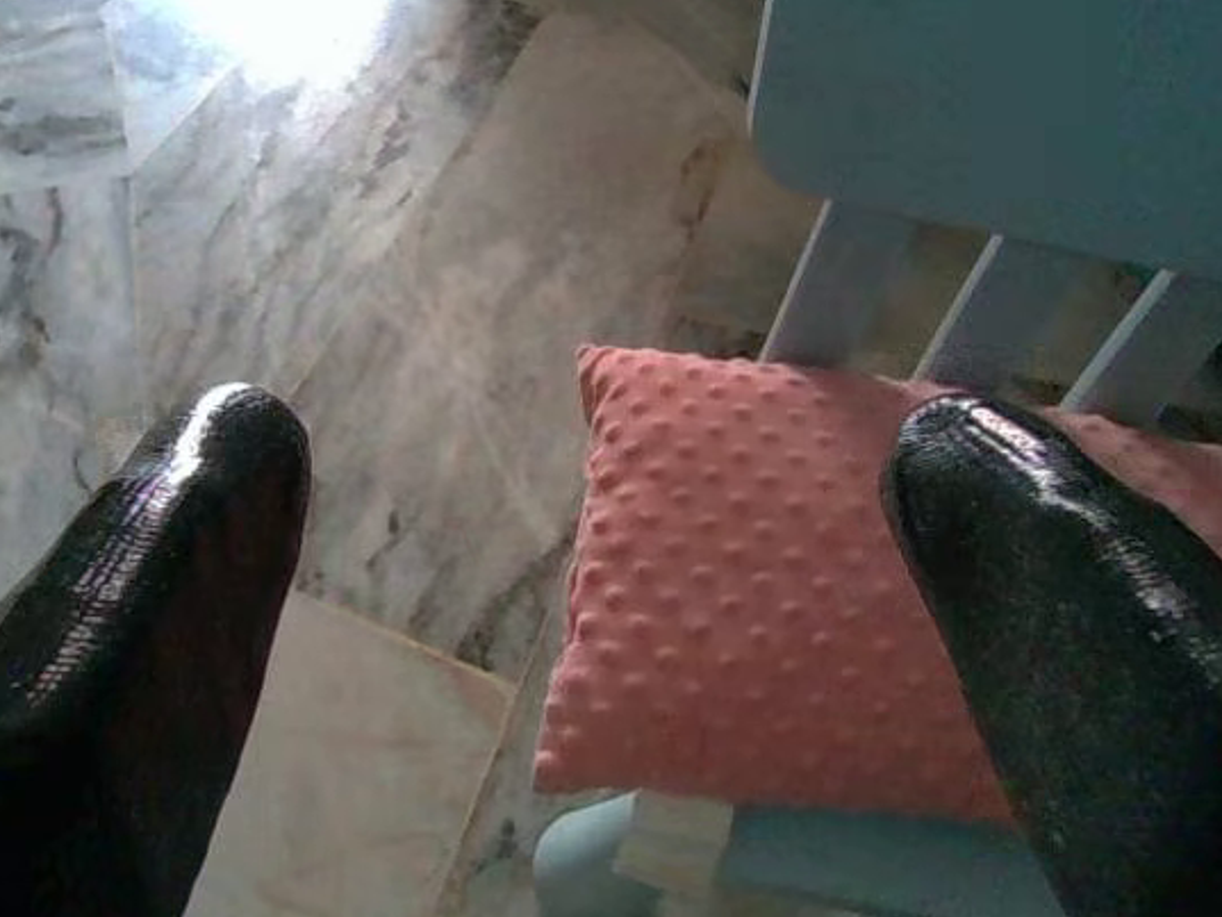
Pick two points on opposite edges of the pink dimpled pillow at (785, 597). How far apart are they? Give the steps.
Physical size ~ 22.9 cm
Edges: (772, 801), (800, 369)
Size in pixels = sqrt((800 - 772)**2 + (801 - 369)**2) = 433 px
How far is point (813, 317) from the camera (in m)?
0.532
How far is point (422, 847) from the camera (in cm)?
72.0
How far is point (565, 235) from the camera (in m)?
1.068
